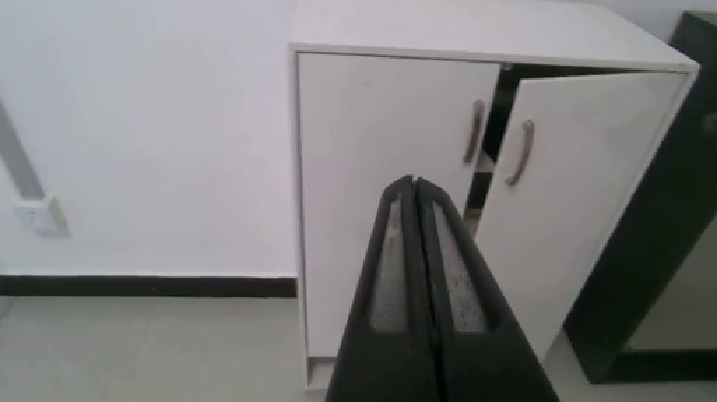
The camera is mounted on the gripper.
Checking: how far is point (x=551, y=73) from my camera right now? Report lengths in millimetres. Its depth is about 517 millimetres.
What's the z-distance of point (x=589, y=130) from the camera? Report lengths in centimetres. The camera is 54.5 centimetres from point (x=589, y=130).
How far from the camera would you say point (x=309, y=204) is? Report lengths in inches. The camera is 23.0 inches from point (x=309, y=204).
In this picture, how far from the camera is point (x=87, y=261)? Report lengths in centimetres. About 97.6 centimetres from the camera.
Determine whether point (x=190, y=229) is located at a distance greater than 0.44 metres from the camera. yes
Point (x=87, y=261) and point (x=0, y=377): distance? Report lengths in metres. Around 0.258 metres, point to point.
